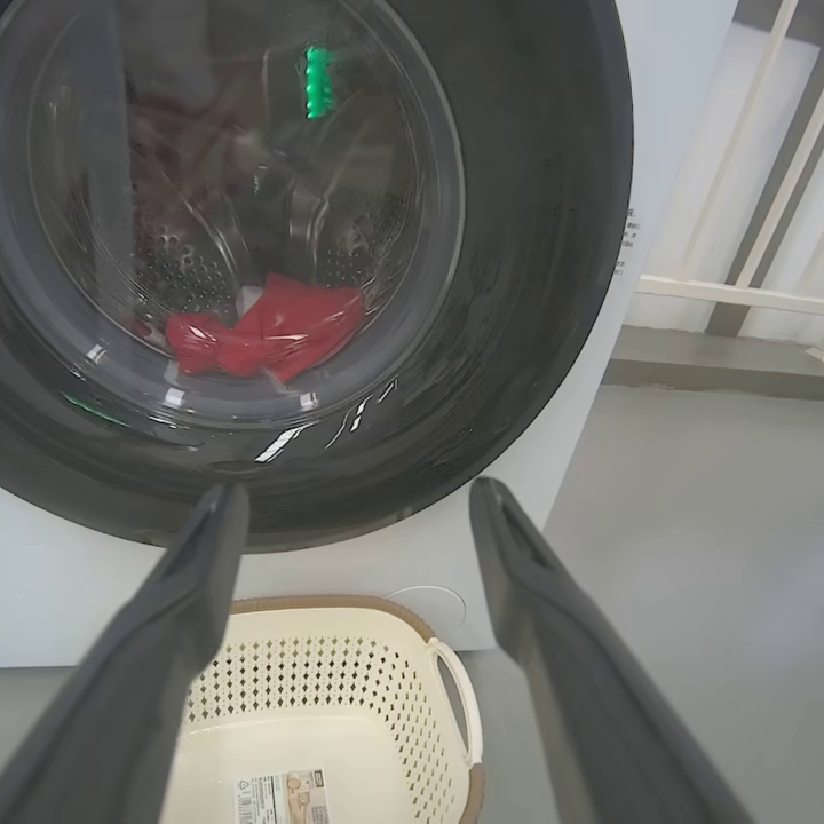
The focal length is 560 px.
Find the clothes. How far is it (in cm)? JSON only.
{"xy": [271, 333], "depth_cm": 47.9}
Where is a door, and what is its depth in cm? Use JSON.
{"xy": [547, 228], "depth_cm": 38.5}
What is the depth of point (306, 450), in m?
0.469
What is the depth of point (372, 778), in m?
0.529
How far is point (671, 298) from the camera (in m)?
1.457
